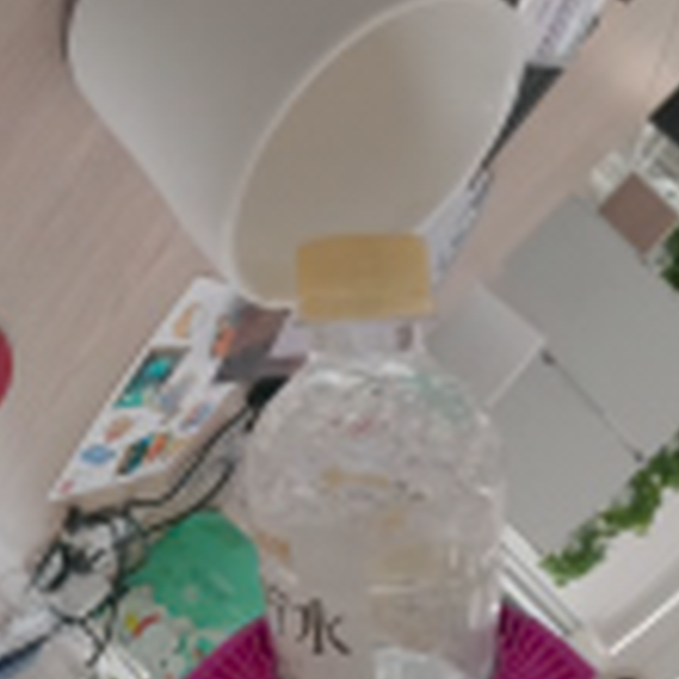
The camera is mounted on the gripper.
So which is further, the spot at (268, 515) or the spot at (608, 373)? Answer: Out of the spot at (268, 515) and the spot at (608, 373), the one further from the camera is the spot at (608, 373).
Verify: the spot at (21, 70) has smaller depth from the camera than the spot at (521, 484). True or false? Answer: True
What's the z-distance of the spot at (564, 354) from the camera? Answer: Along the camera's viewing axis, the spot at (564, 354) is 272 centimeters out.
